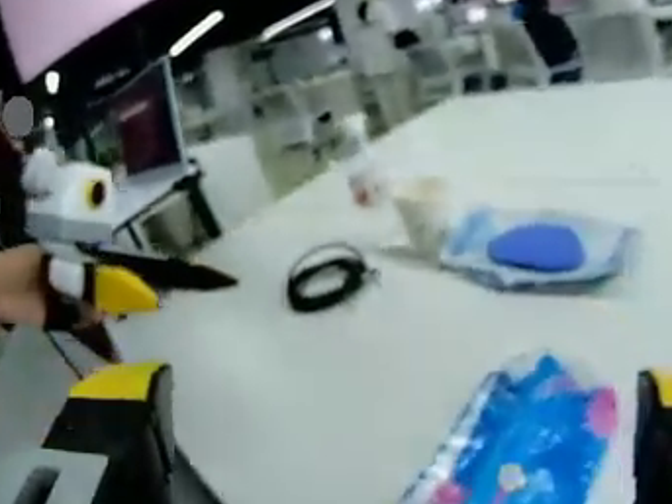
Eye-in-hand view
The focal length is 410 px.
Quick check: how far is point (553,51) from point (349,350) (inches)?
I get 90.7 inches.
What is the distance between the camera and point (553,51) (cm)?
Approximately 193.6 centimeters.
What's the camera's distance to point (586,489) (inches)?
About 7.3 inches.
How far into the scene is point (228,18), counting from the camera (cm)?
I'd say 509.0 centimeters.
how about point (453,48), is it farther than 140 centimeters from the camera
yes
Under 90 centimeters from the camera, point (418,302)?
yes
